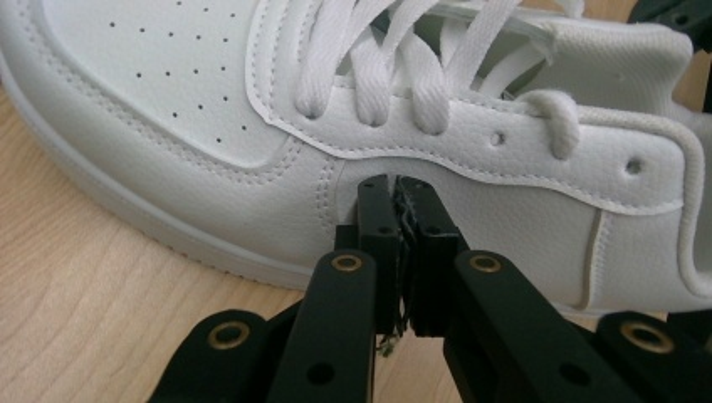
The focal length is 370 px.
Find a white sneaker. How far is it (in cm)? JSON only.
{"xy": [188, 103], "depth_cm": 10.9}
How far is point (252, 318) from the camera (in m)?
0.062
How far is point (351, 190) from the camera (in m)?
0.105
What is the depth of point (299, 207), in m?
0.105
